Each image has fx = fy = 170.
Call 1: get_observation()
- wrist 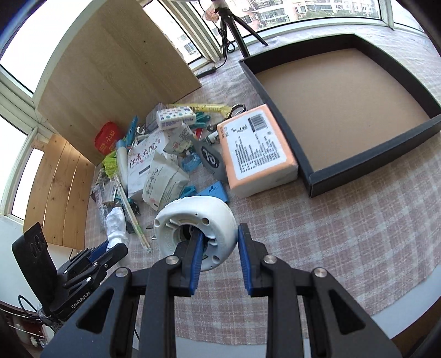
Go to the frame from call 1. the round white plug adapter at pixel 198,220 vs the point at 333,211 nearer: the round white plug adapter at pixel 198,220
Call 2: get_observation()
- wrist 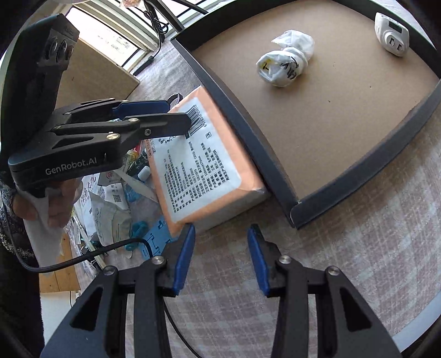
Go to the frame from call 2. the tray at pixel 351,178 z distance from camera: 71 mm
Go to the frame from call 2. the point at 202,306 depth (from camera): 146 mm
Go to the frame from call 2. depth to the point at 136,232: 192 mm
